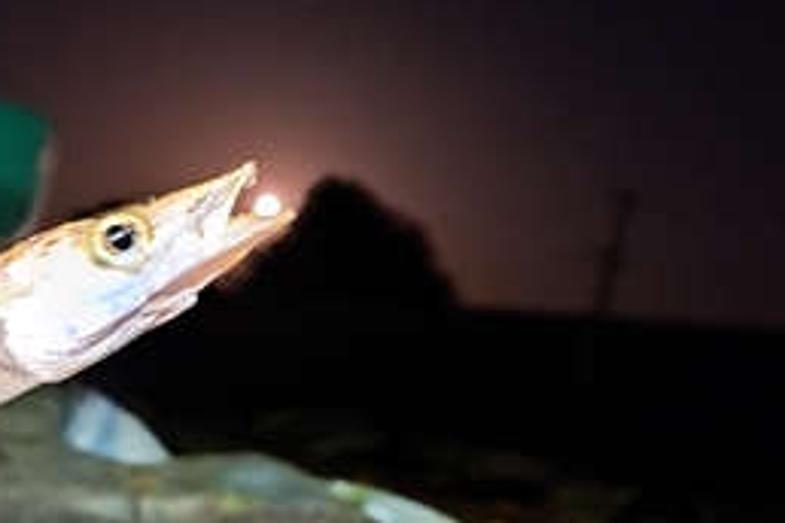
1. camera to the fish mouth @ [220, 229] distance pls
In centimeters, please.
Its depth is about 53.8 cm.
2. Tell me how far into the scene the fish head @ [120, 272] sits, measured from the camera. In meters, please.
It's 0.543 m away.
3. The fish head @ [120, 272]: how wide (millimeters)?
36 mm or so.
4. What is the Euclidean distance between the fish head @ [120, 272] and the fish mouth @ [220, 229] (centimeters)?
Somewhere around 3.2 cm.
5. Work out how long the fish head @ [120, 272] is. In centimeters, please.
Maybe 9.0 cm.
